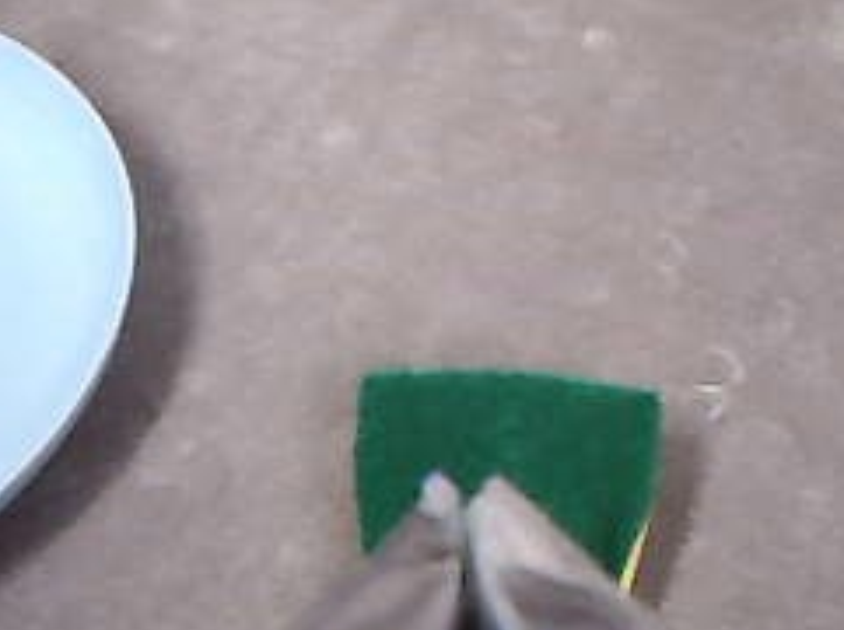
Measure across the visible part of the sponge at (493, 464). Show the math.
Physical span ≈ 6.7 cm
Edge pixels: (353, 447), (656, 485)
Apparent span = √((656 − 353)² + (485 − 447)²) = 305 px
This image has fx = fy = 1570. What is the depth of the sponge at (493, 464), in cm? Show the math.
Distance = focal length × physical span ÷ apparent span = 1570 × 6.7 ÷ 305 = 34.5 cm
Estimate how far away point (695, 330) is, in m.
0.406
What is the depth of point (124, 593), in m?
0.357
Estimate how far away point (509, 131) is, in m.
0.452
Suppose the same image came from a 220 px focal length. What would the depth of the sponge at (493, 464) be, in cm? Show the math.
Distance = focal length × physical span ÷ apparent span = 220 × 6.7 ÷ 305 = 4.8 cm
